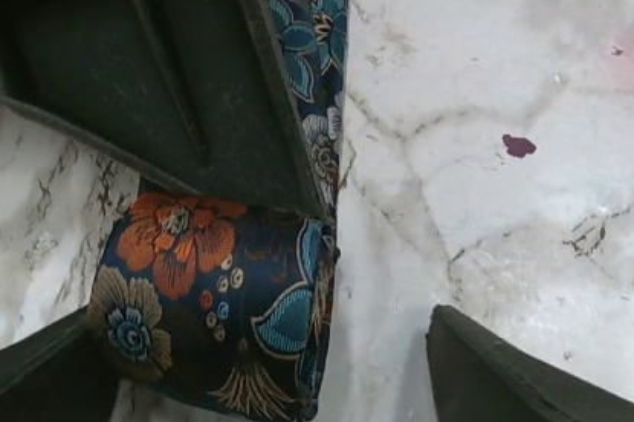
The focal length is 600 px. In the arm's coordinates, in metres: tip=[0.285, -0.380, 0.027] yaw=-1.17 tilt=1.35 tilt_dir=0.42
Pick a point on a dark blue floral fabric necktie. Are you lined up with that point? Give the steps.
Dark blue floral fabric necktie: at (213, 289)
Spot straight below the gripper: (275, 333)
Offset right in the picture ≈ -0.006 m
Offset up in the picture ≈ -0.007 m (measured in the arm's xy plane; from this camera angle, the point appears above the landing spot)
Picture right, in the arm's axes = (cos(yaw), sin(yaw)) = (cos(-1.17), sin(-1.17)) = (0.390, -0.921)
Picture up, in the arm's axes = (-sin(yaw), cos(yaw)) = (0.921, 0.390)
Move = offset right * picture right + offset up * picture up = -0.006 * (0.390, -0.921) + (-0.007) * (0.921, 0.390) = (-0.009, 0.003) m
New position = tip + move = (0.285, -0.380) + (-0.009, 0.003) = (0.276, -0.377) m
Length of the move = sqrt((-0.009)^2 + 0.003^2) = 0.009 m
Lined up (within 0.02 m)? 0.009 < 0.02, so yes
